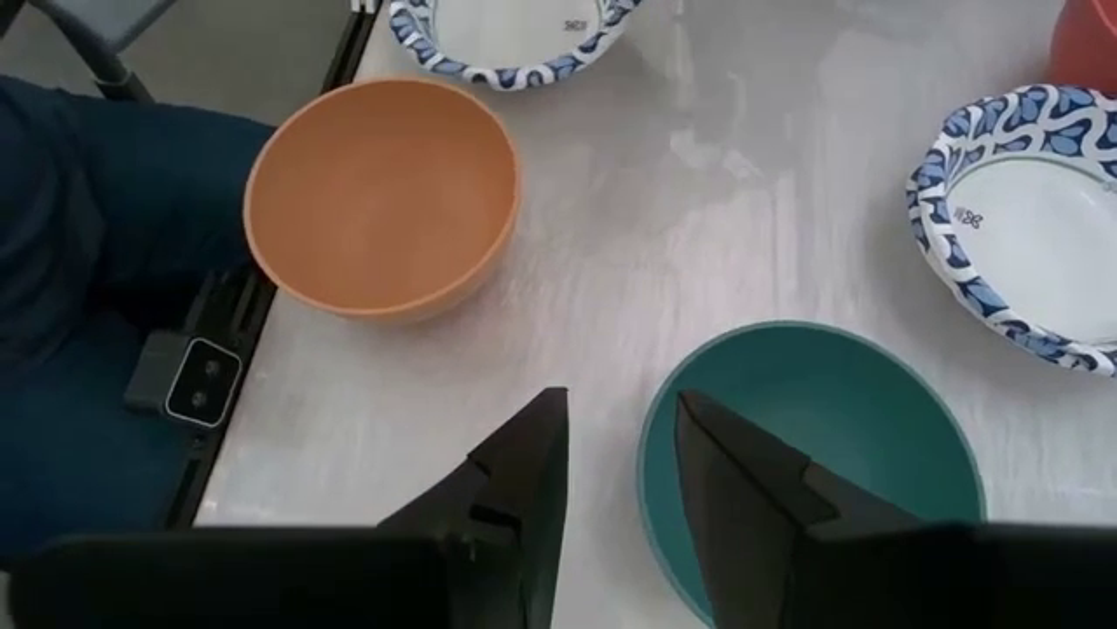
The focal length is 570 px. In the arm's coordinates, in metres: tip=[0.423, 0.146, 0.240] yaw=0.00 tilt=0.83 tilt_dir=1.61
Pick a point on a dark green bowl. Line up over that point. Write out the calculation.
Dark green bowl: pixel (824, 390)
Where the gripper would land: (600, 536)
Offset right in the image ≈ 0.121 m
Offset up in the image ≈ 0.068 m
Image right, in the arm's axes = (cos(yaw), sin(yaw)) = (cos(0.00), sin(0.00)) = (1.000, 0.000)
Image up, in the arm's axes = (-sin(yaw), cos(yaw)) = (0.000, 1.000)
Move = offset right × image right + offset up × image up = 0.121 × (1.000, 0.000) + 0.068 × (0.000, 1.000) = (0.121, 0.068) m
Target = tip + move = (0.423, 0.146) + (0.121, 0.068) = (0.544, 0.214) m
Distance to move = √(0.121² + 0.068²) = 0.139 m
Lined up already (within 0.02 m)? 0.139 ≥ 0.02, so no
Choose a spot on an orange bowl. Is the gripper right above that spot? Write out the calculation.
Orange bowl: pixel (381, 198)
Where the gripper would land: (600, 536)
Offset right in the image ≈ -0.138 m
Offset up in the image ≈ 0.204 m
Image right, in the arm's axes = (cos(yaw), sin(yaw)) = (cos(0.00), sin(0.00)) = (1.000, 0.000)
Image up, in the arm's axes = (-sin(yaw), cos(yaw)) = (0.000, 1.000)
Move = offset right × image right + offset up × image up = -0.138 × (1.000, 0.000) + 0.204 × (0.000, 1.000) = (-0.138, 0.204) m
Target = tip + move = (0.423, 0.146) + (-0.138, 0.204) = (0.285, 0.350) m
Distance to move = √((-0.138)² + 0.204²) = 0.246 m
Lined up (within 0.02 m)? 0.246 ≥ 0.02, so no
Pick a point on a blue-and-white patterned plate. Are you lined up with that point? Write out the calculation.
Blue-and-white patterned plate: pixel (1014, 180)
Where the gripper would land: (600, 536)
Offset right in the image ≈ 0.285 m
Offset up in the image ≈ 0.220 m
Image right, in the arm's axes = (cos(yaw), sin(yaw)) = (cos(0.00), sin(0.00)) = (1.000, 0.000)
Image up, in the arm's axes = (-sin(yaw), cos(yaw)) = (0.000, 1.000)
Move = offset right × image right + offset up × image up = 0.285 × (1.000, 0.000) + 0.220 × (0.000, 1.000) = (0.285, 0.220) m
Target = tip + move = (0.423, 0.146) + (0.285, 0.220) = (0.708, 0.366) m
Distance to move = √(0.285² + 0.220²) = 0.360 m
Lined up (within 0.02 m)? 0.360 ≥ 0.02, so no
